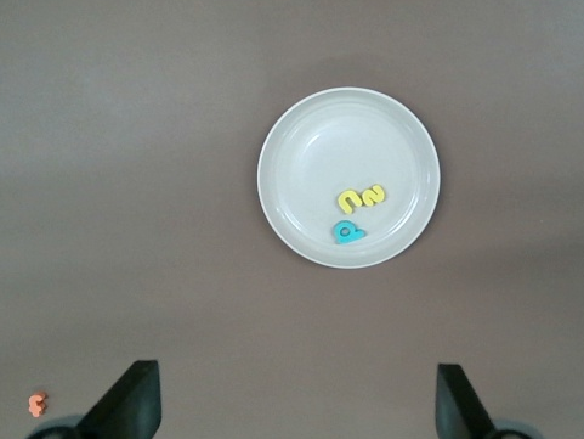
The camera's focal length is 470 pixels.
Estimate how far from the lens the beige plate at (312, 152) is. 53 cm
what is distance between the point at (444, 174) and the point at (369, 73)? 14 cm
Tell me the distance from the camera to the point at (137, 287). 59 cm
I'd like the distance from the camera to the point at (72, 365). 63 cm
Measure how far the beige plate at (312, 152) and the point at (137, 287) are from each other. 27 cm
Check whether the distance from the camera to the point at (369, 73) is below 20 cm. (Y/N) N
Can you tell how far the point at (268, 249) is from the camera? 56 cm
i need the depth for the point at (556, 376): 54 cm
